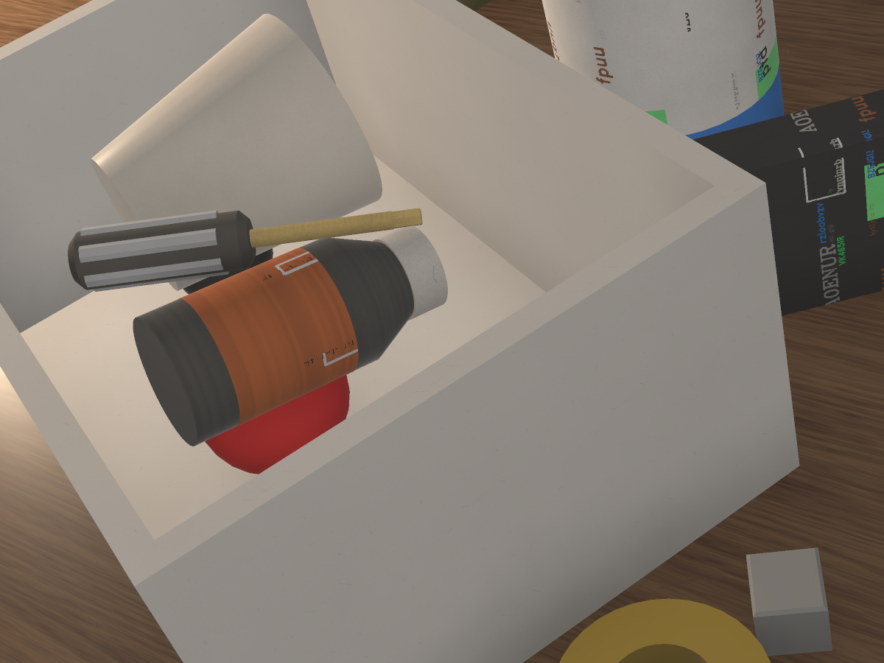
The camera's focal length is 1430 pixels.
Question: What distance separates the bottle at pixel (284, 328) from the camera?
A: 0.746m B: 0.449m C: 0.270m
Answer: B

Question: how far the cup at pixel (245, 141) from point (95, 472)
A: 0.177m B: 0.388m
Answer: A

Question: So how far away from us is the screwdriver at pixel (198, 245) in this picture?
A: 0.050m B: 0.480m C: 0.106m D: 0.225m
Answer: B

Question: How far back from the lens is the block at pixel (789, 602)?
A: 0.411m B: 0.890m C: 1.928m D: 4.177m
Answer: A

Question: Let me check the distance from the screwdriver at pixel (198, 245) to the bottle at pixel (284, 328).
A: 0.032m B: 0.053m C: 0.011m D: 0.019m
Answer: B

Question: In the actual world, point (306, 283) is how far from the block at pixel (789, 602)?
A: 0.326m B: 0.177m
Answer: B

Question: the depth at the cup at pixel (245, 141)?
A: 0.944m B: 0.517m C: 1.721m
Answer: B

